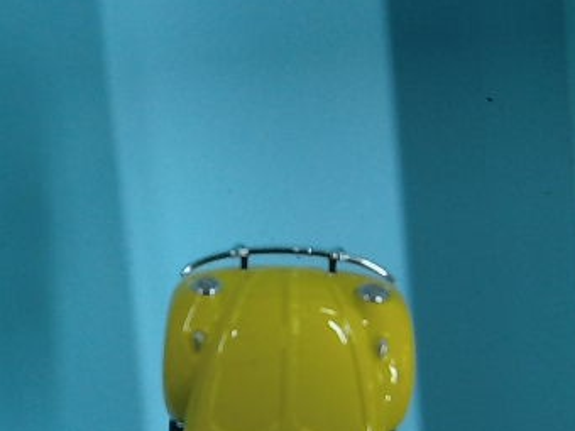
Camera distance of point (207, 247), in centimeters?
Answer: approx. 25.0 cm
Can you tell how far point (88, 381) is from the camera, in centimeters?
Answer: approx. 24.9 cm
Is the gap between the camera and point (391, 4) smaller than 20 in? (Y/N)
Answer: Y
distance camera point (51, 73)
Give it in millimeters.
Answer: approx. 248 mm
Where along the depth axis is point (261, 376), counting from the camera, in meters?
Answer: approx. 0.132 m
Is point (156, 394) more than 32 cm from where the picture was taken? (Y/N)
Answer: N
